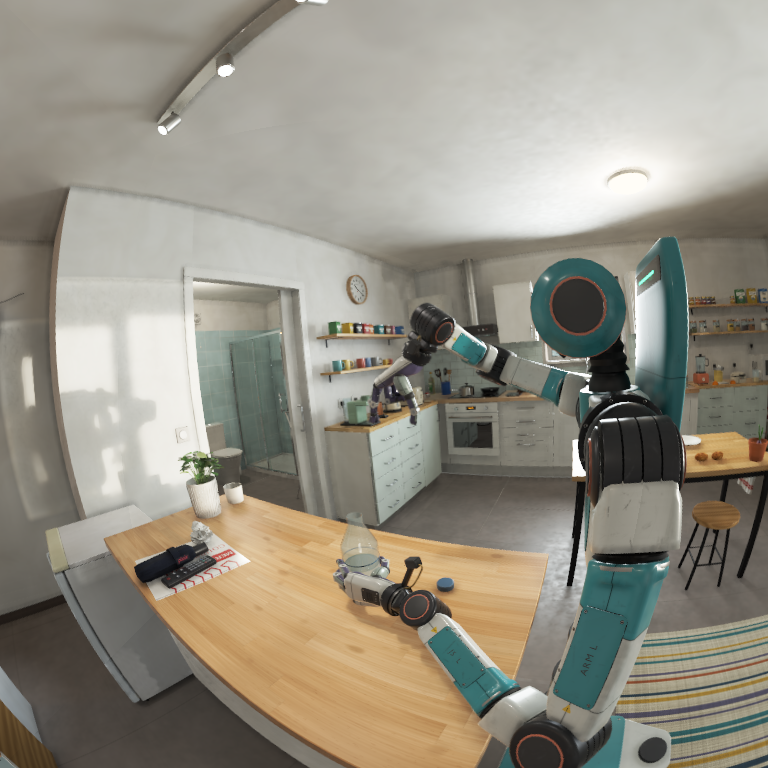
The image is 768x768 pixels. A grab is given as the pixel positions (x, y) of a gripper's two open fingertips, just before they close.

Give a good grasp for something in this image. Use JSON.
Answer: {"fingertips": [[431, 587], [458, 585]]}

